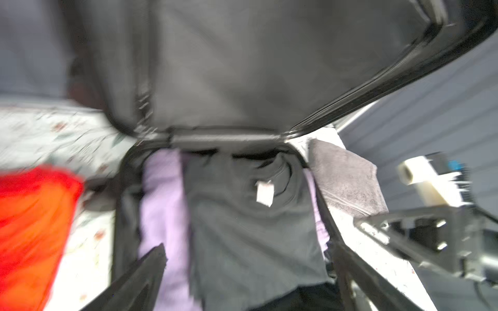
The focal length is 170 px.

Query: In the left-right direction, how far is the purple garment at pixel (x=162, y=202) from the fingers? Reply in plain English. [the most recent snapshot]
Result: Roughly 4.7 inches left.
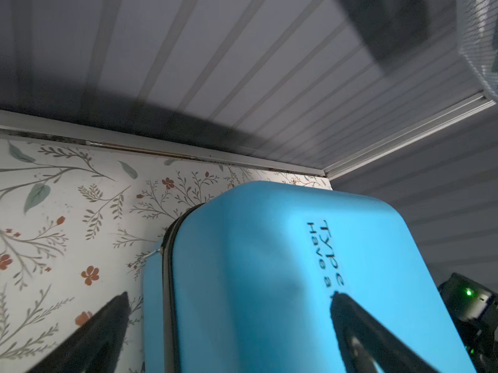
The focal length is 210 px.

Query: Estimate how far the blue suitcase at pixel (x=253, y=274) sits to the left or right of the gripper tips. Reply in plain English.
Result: Estimate: 0.6 inches right.
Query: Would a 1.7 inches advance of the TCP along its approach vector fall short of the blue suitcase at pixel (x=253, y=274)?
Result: nope
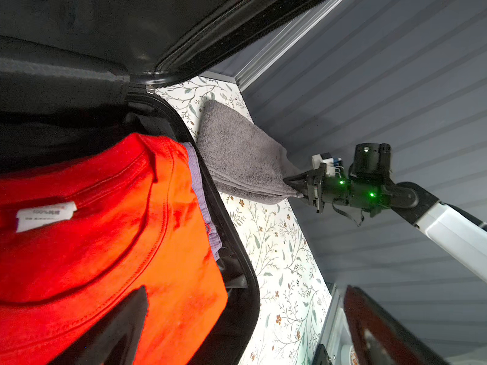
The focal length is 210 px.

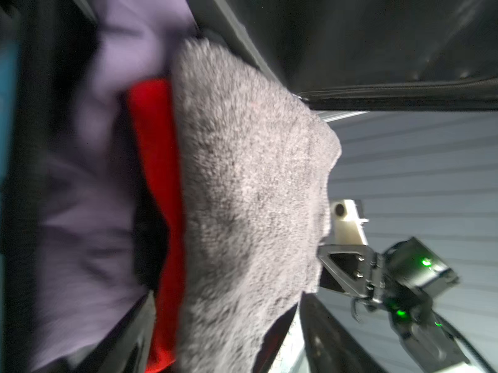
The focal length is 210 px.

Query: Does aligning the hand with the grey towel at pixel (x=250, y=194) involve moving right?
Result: yep
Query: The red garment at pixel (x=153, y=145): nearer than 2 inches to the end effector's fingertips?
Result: nope
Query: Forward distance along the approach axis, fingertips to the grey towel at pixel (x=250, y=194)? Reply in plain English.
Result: Still 1.8 inches.
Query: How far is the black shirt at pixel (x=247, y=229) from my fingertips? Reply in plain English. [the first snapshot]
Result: That's about 7.5 inches.
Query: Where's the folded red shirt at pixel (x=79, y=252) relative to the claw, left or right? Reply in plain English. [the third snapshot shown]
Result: Left, I think.
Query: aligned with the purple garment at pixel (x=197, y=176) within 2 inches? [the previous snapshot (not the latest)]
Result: nope
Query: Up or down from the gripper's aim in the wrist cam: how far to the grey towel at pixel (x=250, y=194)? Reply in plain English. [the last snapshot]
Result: Roughly 1.1 inches up.
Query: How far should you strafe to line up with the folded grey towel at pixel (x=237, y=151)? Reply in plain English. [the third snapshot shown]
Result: It's 0.5 inches left.
